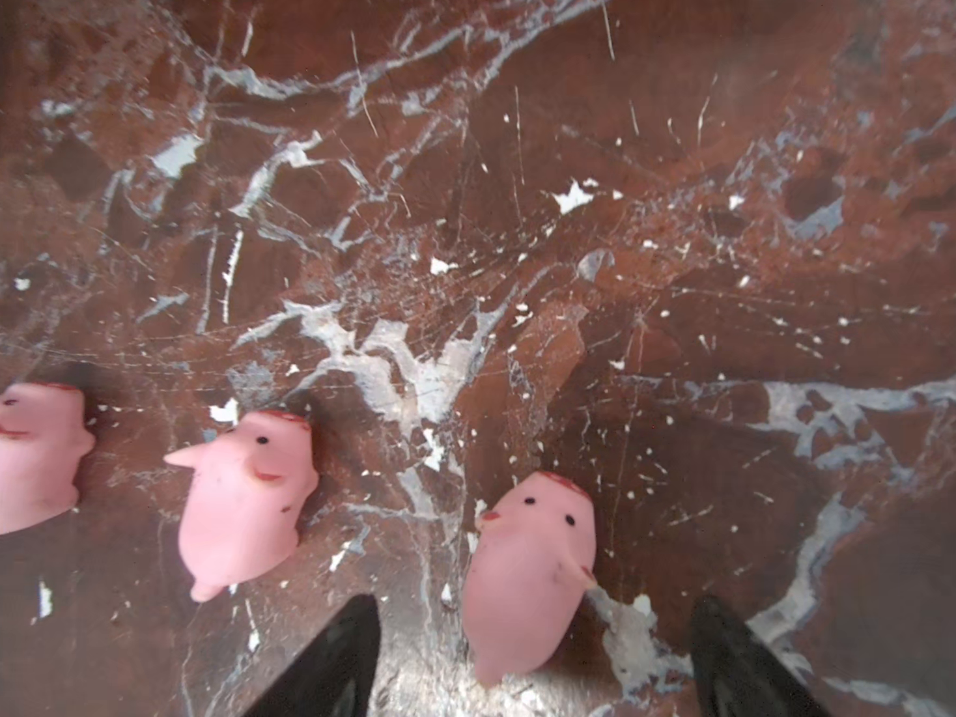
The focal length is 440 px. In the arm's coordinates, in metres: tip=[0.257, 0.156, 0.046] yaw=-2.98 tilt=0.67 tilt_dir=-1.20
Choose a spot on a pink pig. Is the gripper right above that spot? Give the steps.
Pink pig: pixel (529, 577)
Where the gripper would land: (541, 597)
Error right in the image ≈ -0.003 m
Error up in the image ≈ 0.005 m
Image right, in the arm's axes = (cos(yaw), sin(yaw)) = (cos(-2.98), sin(-2.98)) = (-0.987, -0.161)
Image up, in the arm's axes = (-sin(yaw), cos(yaw)) = (0.161, -0.987)
Move = error right × image right + error up × image up = -0.003 × (-0.987, -0.161) + 0.005 × (0.161, -0.987) = (0.004, -0.004) m
Target = tip + move = (0.257, 0.156) + (0.004, -0.004) = (0.261, 0.152) m
Length of the move = √(0.004² + (-0.004)²) = 0.006 m
Lined up (within 0.02 m)? 0.006 < 0.02, so yes
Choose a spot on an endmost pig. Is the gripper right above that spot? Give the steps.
Endmost pig: pixel (21, 438)
Where the gripper would land: (541, 597)
Error right in the image ≈ -0.165 m
Error up in the image ≈ 0.035 m
Image right, in the arm's axes = (cos(yaw), sin(yaw)) = (cos(-2.98), sin(-2.98)) = (-0.987, -0.161)
Image up, in the arm's axes = (-sin(yaw), cos(yaw)) = (0.161, -0.987)
Move = error right × image right + error up × image up = -0.165 × (-0.987, -0.161) + 0.035 × (0.161, -0.987) = (0.168, -0.008) m
Target = tip + move = (0.257, 0.156) + (0.168, -0.008) = (0.425, 0.148) m
Length of the move = √(0.168² + (-0.008)²) = 0.168 m
Lined up (within 0.02 m)? 0.168 ≥ 0.02, so no
